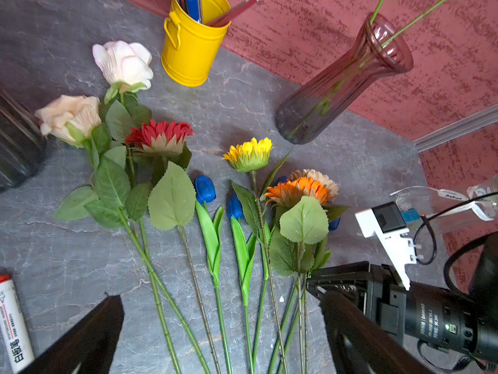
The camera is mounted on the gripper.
In a frame centered on the marker at (10,317) with image x pointing right, is the x coordinate of the stem at (180,227) positive or negative?

positive

To put the cream rose at (68,109) on the opposite side of the stem at (180,227) in the camera's view, should it be moved right or left?

right

Which direction of camera yaw, left or right, would take the cream rose at (68,109) farther from the middle of the image?

right

